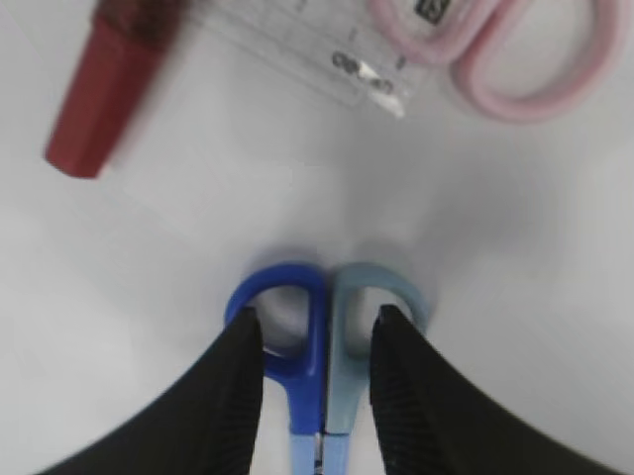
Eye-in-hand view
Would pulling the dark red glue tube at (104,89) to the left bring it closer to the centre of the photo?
No
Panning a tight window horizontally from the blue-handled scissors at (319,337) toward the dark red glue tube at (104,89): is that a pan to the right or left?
Left
